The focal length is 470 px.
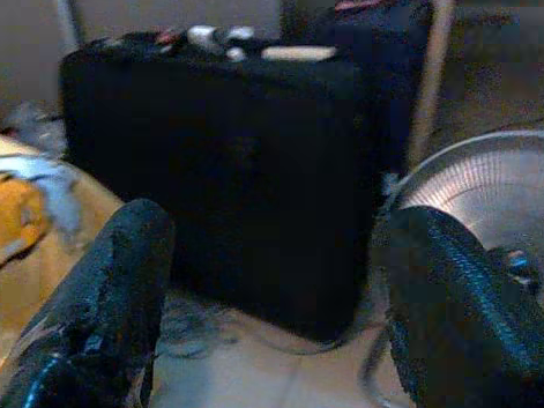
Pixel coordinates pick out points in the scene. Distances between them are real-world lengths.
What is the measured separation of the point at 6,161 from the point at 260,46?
490mm

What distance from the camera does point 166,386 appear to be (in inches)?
36.30

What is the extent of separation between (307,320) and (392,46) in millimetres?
544

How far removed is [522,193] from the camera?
705mm

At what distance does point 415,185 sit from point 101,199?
50.9cm

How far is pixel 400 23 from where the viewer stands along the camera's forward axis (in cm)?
87.6

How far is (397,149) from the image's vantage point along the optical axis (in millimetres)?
941

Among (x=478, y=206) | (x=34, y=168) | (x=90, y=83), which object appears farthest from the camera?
(x=90, y=83)

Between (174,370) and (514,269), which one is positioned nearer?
(514,269)

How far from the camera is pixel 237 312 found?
1.049 meters

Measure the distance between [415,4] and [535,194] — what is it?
52.4 centimetres

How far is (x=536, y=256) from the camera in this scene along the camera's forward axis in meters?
0.682

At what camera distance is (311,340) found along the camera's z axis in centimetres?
98.1

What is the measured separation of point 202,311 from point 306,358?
0.839 ft

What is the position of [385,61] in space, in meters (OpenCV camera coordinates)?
(0.206, -0.260, 0.861)

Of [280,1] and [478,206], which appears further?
[280,1]

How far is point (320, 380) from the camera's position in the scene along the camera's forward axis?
91.2cm

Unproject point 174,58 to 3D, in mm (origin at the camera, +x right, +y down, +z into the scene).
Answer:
(-176, -264, 831)

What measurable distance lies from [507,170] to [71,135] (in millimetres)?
849

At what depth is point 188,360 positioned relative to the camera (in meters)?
0.964

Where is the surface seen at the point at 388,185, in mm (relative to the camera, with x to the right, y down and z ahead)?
(232, -37, 949)

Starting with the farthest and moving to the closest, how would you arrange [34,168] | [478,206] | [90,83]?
[90,83], [478,206], [34,168]

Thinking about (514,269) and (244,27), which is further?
(244,27)
